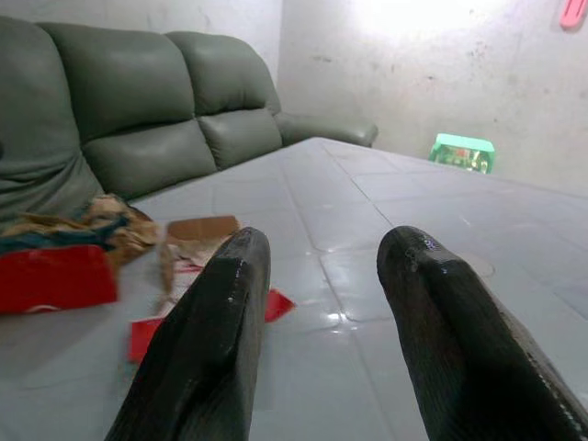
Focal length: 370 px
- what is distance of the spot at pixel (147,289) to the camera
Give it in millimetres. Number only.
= 311
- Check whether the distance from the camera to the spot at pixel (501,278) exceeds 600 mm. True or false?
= False
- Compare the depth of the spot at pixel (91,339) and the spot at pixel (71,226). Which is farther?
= spot at pixel (71,226)
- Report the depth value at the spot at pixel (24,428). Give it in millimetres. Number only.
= 199
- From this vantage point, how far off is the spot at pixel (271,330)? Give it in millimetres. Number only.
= 278
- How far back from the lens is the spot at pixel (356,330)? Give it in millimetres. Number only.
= 285
